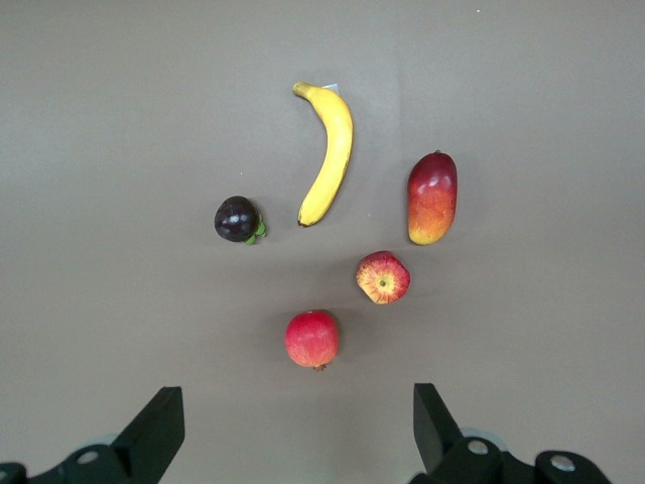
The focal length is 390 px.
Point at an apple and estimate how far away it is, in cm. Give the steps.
Location: (381, 274)
Edges: (364, 257), (401, 297)
Span in pixels = sqrt((401 - 364)^2 + (297 - 257)^2) = 54 px
Physical span: about 7.2 cm
Distance = focal length * physical span / span in pixels = 390 * 7.2 / 54 = 52.0 cm
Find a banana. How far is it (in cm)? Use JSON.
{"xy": [330, 106], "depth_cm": 50.0}
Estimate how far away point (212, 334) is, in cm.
60.3
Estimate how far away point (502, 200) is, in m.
0.54
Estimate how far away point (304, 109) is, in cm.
53.0
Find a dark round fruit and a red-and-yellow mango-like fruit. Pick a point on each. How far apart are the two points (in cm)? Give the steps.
Dark round fruit: pixel (238, 216), depth: about 51.3 cm
Red-and-yellow mango-like fruit: pixel (433, 175), depth: about 48.4 cm
Gap in the image plane: about 25.3 cm
Depth gap = 51.3 - 48.4 = 2.9 cm
Straight-line distance = sqrt(gap in the image plane^2 + depth gap^2) = sqrt(25.3^2 + 2.9^2) = 25.5 cm
